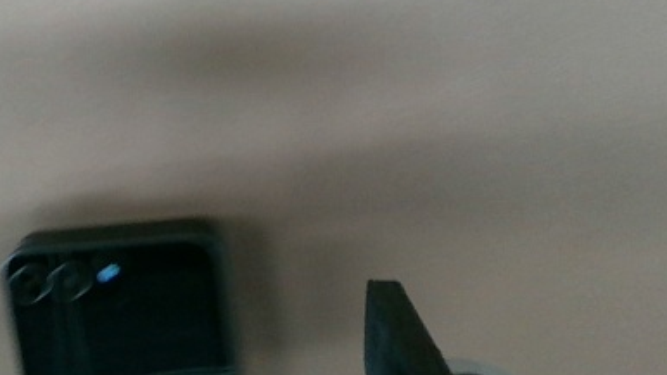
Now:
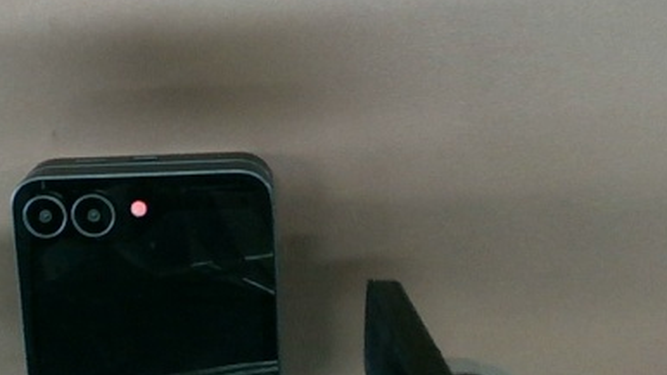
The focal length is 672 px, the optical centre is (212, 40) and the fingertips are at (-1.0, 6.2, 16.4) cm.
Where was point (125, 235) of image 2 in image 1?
[97, 295]
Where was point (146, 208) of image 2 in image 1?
[117, 269]
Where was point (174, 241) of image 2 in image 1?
[141, 297]
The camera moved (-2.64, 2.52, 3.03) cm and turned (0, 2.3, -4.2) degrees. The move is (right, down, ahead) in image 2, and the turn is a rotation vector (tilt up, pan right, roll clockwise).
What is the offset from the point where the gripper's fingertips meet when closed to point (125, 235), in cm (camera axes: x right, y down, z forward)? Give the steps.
Match in image 1: (97, 295)
Lens distortion: small
With the camera's turn undone = (97, 295) rotated by (0, -2.3, 4.2) degrees = (50, 287)
Parallax in x = 50 - 125 = -75 px
Pixels from centre = 50 - 212 = -162 px
Depth = (focal length × move right - pixels from centre × move ahead) / parallax = (672 × (-2.64) - (-162) × 3.03) / (-75) = (-1774.08 - (-490.86)) / (-75) = -1283.22 / (-75) = 17.1 cm
Right of the camera = (x - centre x) × depth / focal length = (125 - 212) × 17.1 / 672 = -2.2 cm
Down from the camera = (y - centre y) × depth / focal length = (235 - 40) × 17.1 / 672 = 5.0 cm
From the fingertips = (right, down, depth) - fingertips = (-2.2, 5.0, 17.1) - (-1.0, 6.2, 16.4) = (-1.2, -1.2, 0.7) cm
Between the fingers? maybe
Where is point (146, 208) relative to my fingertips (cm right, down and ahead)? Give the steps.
Match in image 1: (117, 269)
Lens distortion: small
With the camera's turn undone = (117, 269) rotated by (0, -2.3, 4.2) degrees = (73, 262)
Parallax in x = 73 - 146 = -73 px
Pixels from centre = 73 - 212 = -139 px
Depth = (focal length × move right - pixels from centre × move ahead) / parallax = (672 × (-2.64) - (-139) × 3.03) / (-73) = (-1774.08 - (-421.17)) / (-73) = -1352.91 / (-73) = 18.5 cm
Right of the camera = (x - centre x) × depth / focal length = (146 - 212) × 18.5 / 672 = -1.8 cm
Down from the camera = (y - centre y) × depth / focal length = (208 - 40) × 18.5 / 672 = 4.6 cm
From the fingertips = (right, down, depth) - fingertips = (-1.8, 4.6, 18.5) - (-1.0, 6.2, 16.4) = (-0.8, -1.6, 2.1) cm
Between the fingers? no
